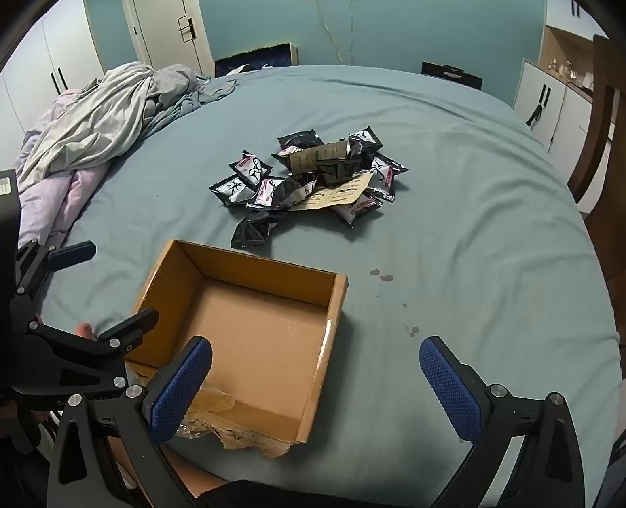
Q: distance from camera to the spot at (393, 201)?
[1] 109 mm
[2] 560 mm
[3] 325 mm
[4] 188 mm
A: 3
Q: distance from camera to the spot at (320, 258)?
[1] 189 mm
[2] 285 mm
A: 2
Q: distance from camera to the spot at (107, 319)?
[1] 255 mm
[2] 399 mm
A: 1
